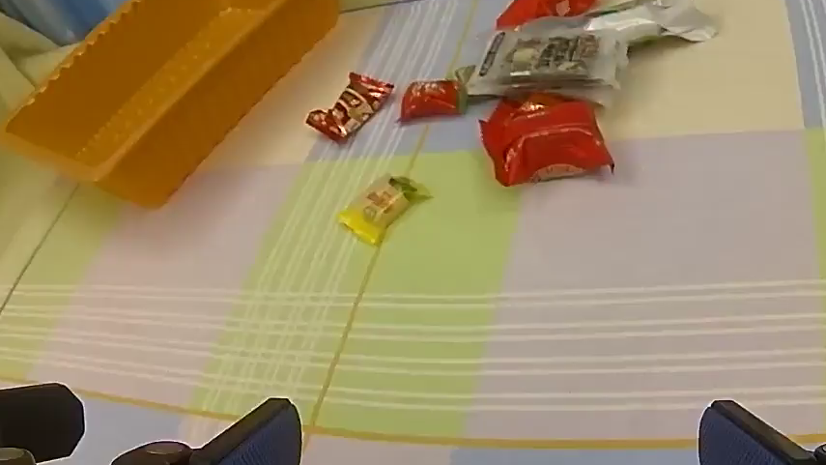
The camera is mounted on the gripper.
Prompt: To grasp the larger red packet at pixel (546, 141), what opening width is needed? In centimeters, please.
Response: 6 centimeters

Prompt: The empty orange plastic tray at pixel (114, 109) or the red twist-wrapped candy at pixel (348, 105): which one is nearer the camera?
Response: the red twist-wrapped candy

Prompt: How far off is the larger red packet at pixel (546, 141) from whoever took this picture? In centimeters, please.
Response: 36 centimeters

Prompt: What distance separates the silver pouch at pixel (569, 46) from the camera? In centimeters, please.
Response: 39 centimeters

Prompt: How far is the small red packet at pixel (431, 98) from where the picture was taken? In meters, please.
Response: 0.43 meters

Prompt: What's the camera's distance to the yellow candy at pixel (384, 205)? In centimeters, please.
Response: 38 centimeters

